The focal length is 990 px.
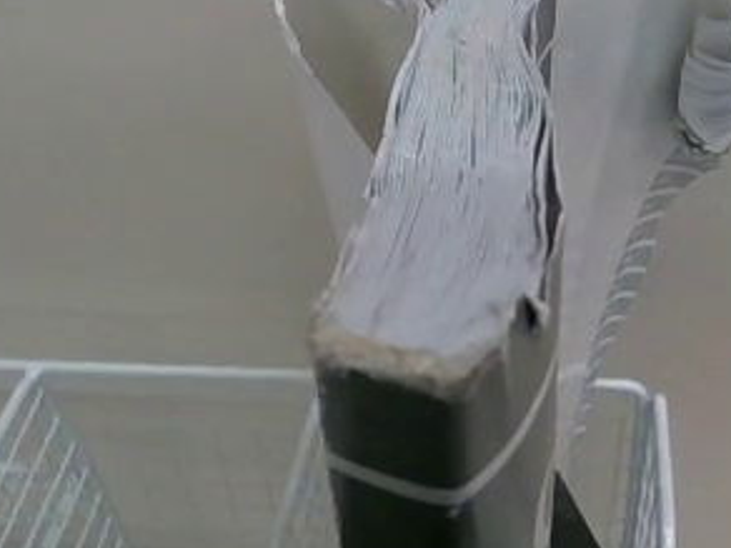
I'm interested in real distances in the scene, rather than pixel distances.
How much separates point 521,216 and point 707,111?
4.17 inches

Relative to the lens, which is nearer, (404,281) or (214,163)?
(404,281)

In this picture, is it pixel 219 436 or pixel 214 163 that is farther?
pixel 219 436

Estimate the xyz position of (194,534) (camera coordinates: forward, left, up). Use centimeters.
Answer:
(41.8, 7.0, -10.8)

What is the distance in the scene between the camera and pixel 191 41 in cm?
30.0

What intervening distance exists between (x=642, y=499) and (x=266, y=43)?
169 mm

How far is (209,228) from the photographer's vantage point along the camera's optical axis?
0.346 metres

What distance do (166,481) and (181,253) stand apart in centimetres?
9.6

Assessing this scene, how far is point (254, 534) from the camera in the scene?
0.414 m

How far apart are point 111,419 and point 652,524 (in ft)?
0.623

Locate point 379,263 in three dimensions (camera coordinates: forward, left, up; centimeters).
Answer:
(6.5, -0.1, 0.1)

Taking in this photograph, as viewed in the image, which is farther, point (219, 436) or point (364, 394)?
point (219, 436)

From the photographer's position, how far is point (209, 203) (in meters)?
0.338

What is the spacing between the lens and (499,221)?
0.223 ft

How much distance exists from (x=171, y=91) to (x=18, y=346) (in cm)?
14.2

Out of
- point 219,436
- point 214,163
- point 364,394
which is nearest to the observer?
point 364,394

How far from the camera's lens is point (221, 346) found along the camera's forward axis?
0.376 meters

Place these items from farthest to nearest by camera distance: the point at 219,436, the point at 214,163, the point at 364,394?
the point at 219,436, the point at 214,163, the point at 364,394

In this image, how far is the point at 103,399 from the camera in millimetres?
342

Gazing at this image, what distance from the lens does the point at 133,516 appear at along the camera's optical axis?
40.3cm

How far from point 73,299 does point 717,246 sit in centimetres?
23.0

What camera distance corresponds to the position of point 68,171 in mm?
341

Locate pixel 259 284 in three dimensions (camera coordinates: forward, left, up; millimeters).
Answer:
(357, 36, -4)
